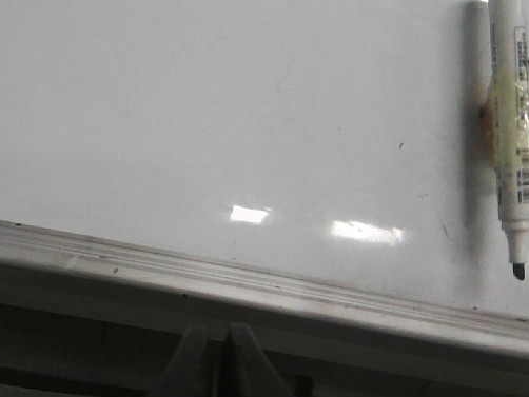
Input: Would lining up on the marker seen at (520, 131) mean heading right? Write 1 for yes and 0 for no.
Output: 1
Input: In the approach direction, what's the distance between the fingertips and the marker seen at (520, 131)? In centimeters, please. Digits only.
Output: 12.8
